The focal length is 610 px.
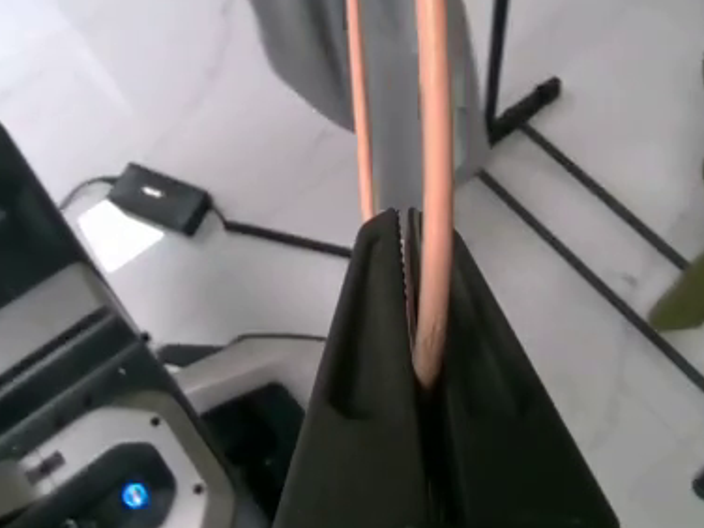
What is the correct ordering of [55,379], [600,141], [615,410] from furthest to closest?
[600,141], [615,410], [55,379]

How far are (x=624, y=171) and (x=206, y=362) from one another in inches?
34.67

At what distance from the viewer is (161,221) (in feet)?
4.10

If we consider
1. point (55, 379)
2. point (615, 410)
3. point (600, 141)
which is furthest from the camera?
point (600, 141)

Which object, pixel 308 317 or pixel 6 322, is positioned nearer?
pixel 6 322

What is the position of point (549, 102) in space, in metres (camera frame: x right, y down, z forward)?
(0.420, -0.345, 1.268)

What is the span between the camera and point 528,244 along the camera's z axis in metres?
1.17

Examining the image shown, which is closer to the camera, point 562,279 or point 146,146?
point 562,279

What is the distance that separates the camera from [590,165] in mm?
1211

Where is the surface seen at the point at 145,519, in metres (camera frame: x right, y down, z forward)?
(-0.148, 0.183, 0.438)

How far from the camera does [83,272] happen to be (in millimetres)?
498

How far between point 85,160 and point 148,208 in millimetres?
238

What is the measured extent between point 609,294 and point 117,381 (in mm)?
903

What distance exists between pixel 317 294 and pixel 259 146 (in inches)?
14.88

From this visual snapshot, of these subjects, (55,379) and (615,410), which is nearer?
(55,379)

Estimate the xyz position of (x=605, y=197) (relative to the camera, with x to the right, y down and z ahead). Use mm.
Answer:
(498, -132, 1175)

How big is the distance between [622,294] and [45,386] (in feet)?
3.17

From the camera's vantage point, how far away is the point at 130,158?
53.27 inches

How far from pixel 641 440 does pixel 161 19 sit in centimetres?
142.4

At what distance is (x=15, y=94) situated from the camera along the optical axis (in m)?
1.46

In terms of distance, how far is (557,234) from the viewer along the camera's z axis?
3.829 feet

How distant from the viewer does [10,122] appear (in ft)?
4.67

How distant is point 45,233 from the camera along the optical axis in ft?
1.71
